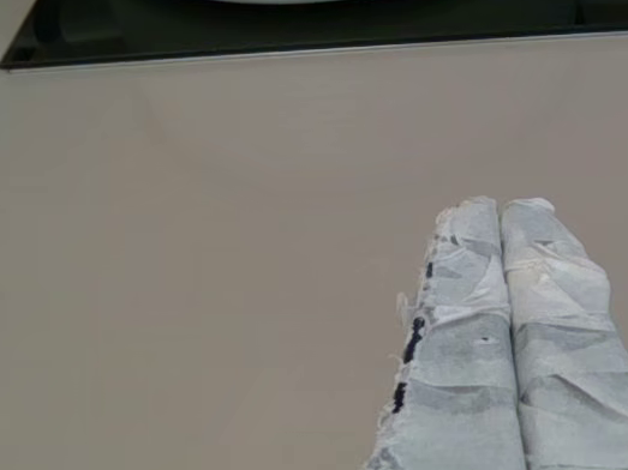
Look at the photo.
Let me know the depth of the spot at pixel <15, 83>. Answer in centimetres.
approx. 44.2 cm
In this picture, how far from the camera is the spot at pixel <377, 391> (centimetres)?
approx. 27.4 cm
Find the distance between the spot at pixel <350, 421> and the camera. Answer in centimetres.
approx. 27.1 cm
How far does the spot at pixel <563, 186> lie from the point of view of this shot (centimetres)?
approx. 32.3 cm
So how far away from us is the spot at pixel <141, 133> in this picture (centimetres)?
approx. 39.5 cm
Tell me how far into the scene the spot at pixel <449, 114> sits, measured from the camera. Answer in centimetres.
approx. 36.7 cm
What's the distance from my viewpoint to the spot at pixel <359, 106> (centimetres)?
approx. 38.2 cm
